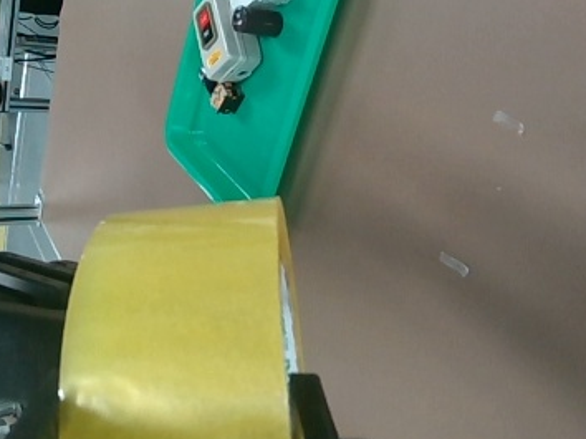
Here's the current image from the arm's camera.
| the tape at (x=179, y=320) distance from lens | 5 in. |
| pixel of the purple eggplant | Not in the image. |
